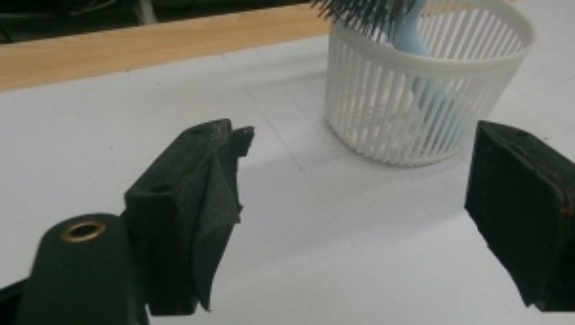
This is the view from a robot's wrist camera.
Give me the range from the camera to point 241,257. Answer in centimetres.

24.1 centimetres

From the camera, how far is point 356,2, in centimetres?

22.6 centimetres

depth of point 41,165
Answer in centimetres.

28.0 centimetres

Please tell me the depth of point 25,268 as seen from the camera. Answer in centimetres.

23.0 centimetres

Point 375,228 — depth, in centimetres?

26.0 centimetres

